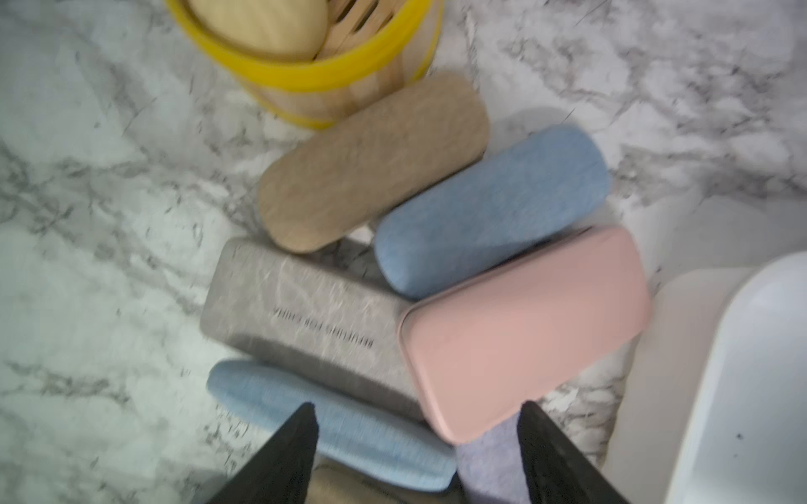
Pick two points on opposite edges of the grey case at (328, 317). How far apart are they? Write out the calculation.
Real span ≈ 6.5 cm
Opposite edges: (305, 376), (345, 275)
Span in the image = √((345 - 305)² + (376 - 275)²) = 109 px
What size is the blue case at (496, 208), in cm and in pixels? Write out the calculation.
Real span ≈ 15.2 cm
Opposite edges: (381, 270), (600, 153)
Span in the image = √((600 - 381)² + (270 - 153)²) = 248 px
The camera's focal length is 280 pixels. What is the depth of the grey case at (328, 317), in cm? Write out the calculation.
Distance = focal length · real span / span in the image = 280 · 6.5 / 109 = 16.7 cm
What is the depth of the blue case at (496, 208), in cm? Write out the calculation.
Distance = focal length · real span / span in the image = 280 · 15.2 / 248 = 17.2 cm
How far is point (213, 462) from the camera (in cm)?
21.5
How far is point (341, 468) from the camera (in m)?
0.19
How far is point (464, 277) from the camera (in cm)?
17.5
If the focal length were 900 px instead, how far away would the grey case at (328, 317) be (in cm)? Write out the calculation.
Distance = focal length · real span / span in the image = 900 · 6.5 / 109 = 53.7 cm
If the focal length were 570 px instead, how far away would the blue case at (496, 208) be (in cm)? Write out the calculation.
Distance = focal length · real span / span in the image = 570 · 15.2 / 248 = 34.9 cm
